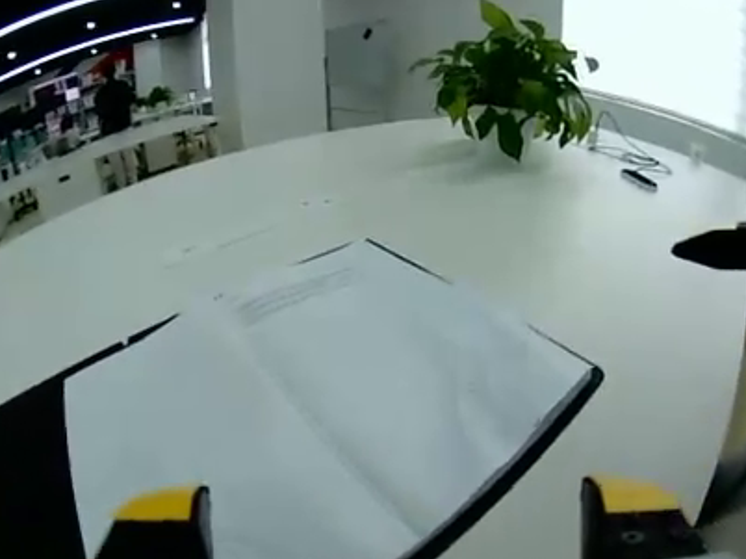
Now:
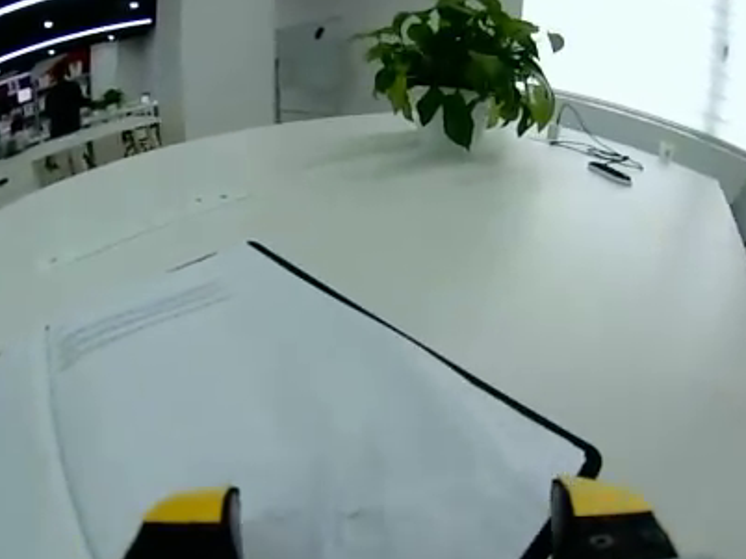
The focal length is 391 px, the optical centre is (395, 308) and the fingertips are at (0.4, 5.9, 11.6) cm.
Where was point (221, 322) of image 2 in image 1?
[365, 299]
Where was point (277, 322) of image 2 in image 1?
[407, 295]
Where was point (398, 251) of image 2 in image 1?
[476, 249]
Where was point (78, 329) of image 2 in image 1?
[251, 300]
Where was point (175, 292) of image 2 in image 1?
[322, 274]
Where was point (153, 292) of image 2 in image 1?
[305, 275]
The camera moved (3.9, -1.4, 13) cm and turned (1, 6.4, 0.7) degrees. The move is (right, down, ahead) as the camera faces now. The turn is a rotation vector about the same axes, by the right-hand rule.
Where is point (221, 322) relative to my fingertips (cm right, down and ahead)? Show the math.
Same point in image 1: (365, 299)
Lens distortion: too large to triangulate
Depth ~ 21.8 cm
Right of the camera ~ -10.4 cm
Down from the camera ~ 0.8 cm
From the fingertips = (right, down, depth) - fingertips = (-10.4, 0.8, 21.8) - (0.4, 5.9, 11.6) = (-10.8, -5.1, 10.2) cm
Between the fingers? no
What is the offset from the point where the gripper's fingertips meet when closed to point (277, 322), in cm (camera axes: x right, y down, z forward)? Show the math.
Same point in image 1: (407, 295)
Lens distortion: small
With the camera's turn undone = (407, 295) rotated by (-1, -6.4, -0.7) degrees = (363, 302)
Disparity in x = 363 - 277 = 86 px
Pixels from centre = 363 - 395 = -32 px
Depth = (focal length * move right - pixels from centre * move ahead) / disparity = (391 * 3.9 - (-32) * 13) / 86 = (1524.9 - (-416)) / 86 = 1940.9 / 86 = 22.6 cm
Right of the camera ~ -7.1 cm
Down from the camera ~ 0.8 cm
From the fingertips = (right, down, depth) - fingertips = (-7.1, 0.8, 22.6) - (0.4, 5.9, 11.6) = (-7.5, -5.1, 11.0) cm
Between the fingers? no
